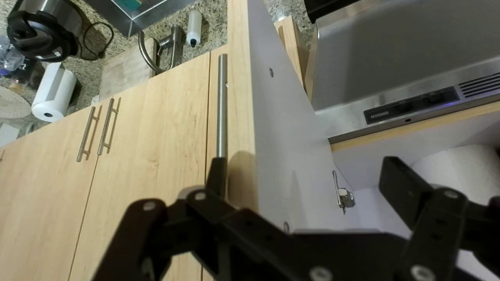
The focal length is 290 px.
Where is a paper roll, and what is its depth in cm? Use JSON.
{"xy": [51, 102], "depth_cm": 145.4}
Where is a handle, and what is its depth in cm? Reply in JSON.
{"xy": [82, 151], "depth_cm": 88.0}
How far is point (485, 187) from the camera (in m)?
0.518
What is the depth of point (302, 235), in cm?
9.6
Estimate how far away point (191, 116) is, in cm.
73.3
